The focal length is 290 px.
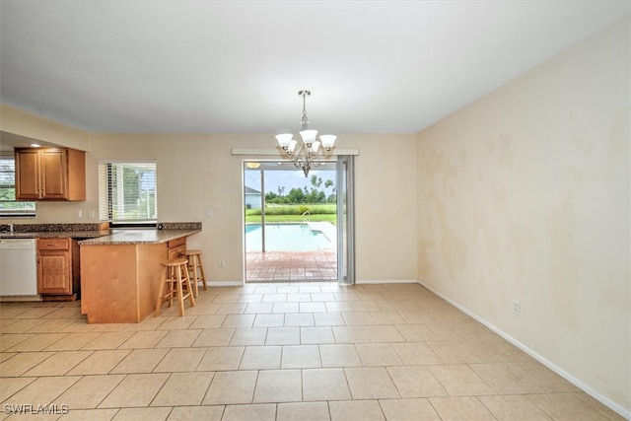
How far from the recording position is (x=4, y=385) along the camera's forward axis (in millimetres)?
2141

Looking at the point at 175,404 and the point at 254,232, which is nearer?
the point at 175,404

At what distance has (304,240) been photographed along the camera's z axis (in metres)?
9.04

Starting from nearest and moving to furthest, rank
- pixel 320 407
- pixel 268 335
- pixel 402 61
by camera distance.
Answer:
pixel 320 407 → pixel 402 61 → pixel 268 335

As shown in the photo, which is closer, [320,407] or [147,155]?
[320,407]

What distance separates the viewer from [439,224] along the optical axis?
13.4 ft

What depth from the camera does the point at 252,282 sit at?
4.83 metres

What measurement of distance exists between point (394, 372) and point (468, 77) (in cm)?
260

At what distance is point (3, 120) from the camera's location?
3184 mm

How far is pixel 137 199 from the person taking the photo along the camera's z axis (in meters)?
4.71

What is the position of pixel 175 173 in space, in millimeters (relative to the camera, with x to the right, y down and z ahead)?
(-2209, -593, 4621)

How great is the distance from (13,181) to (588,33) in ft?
23.3

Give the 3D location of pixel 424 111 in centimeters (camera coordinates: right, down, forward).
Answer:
(135, -122, 361)

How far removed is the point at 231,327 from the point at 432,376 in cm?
200

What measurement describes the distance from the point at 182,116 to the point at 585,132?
13.2 feet

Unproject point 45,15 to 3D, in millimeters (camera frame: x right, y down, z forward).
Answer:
(-1599, -1158, 1730)

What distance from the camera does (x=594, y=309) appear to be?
1.99 meters

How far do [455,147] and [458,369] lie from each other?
2.50 metres

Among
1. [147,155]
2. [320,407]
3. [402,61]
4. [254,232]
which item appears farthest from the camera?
[254,232]

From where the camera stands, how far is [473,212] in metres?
3.31

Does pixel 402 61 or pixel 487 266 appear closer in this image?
pixel 402 61

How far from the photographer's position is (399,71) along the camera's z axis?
249cm

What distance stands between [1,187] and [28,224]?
0.73 m
